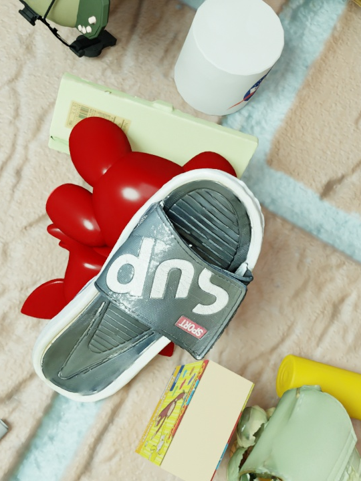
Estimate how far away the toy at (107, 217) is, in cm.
55.7
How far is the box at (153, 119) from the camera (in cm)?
59.6
